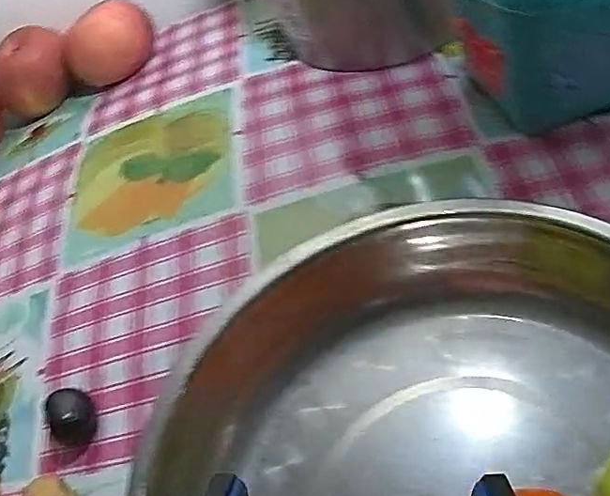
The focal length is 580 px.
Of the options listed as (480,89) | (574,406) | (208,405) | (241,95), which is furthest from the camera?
(241,95)

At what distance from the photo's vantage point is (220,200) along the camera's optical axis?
31.0cm

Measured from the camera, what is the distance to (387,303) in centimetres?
23.2

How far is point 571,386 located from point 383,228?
0.10m

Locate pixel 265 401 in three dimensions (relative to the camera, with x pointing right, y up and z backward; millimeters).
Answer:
(-16, -61, -224)

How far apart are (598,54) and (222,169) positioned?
207 millimetres

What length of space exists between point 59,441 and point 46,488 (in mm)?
27

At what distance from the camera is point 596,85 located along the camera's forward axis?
253 mm

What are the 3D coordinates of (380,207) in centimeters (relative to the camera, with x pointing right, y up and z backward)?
(3.6, 2.0, -27.4)

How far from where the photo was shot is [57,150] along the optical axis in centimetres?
40.5

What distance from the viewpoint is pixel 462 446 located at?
196 millimetres

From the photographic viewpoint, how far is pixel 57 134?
423 mm

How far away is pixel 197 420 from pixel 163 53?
13.14 inches

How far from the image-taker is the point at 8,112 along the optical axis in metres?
0.45

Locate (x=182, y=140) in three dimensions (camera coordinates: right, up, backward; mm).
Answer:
(-77, 69, -353)

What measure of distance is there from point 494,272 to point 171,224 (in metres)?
0.18

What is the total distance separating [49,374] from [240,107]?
194 mm

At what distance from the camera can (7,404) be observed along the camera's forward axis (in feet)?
0.92

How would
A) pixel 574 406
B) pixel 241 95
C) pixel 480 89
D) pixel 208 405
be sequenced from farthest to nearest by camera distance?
pixel 241 95
pixel 480 89
pixel 208 405
pixel 574 406

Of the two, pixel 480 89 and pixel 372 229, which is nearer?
pixel 372 229

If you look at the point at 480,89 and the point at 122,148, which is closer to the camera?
the point at 480,89

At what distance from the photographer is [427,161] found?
0.927 ft

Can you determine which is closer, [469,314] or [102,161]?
[469,314]
